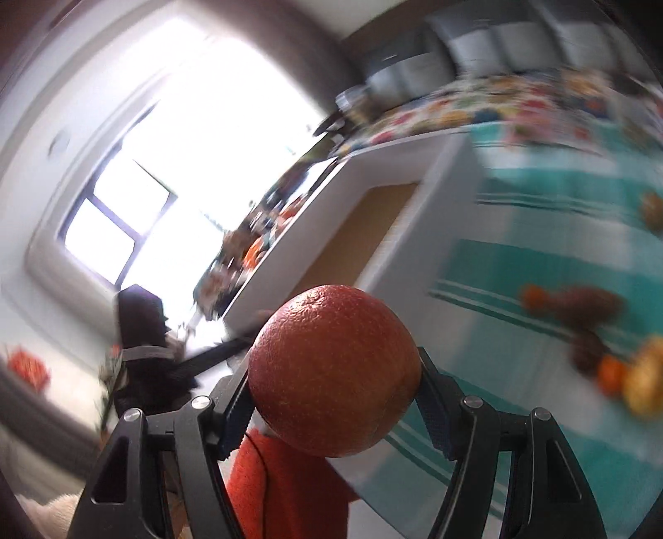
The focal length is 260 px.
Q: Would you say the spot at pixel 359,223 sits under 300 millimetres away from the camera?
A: nope
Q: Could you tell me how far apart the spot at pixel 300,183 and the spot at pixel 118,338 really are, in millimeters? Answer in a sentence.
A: Taking depth into account, the spot at pixel 300,183 and the spot at pixel 118,338 are 1303 millimetres apart.
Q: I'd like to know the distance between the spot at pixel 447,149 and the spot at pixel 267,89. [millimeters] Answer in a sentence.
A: The vector from the spot at pixel 447,149 to the spot at pixel 267,89 has a length of 3124 millimetres.
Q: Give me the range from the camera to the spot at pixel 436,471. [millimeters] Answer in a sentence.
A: The spot at pixel 436,471 is at a depth of 181 millimetres.
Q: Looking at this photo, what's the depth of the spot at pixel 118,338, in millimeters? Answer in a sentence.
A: The z-distance from the camera to the spot at pixel 118,338 is 152 millimetres.
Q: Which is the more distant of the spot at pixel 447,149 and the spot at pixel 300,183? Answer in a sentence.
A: Looking at the spot at pixel 447,149 and the spot at pixel 300,183, the one further back is the spot at pixel 300,183.
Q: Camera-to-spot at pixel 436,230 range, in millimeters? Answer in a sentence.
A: The spot at pixel 436,230 lies at roughly 295 millimetres from the camera.
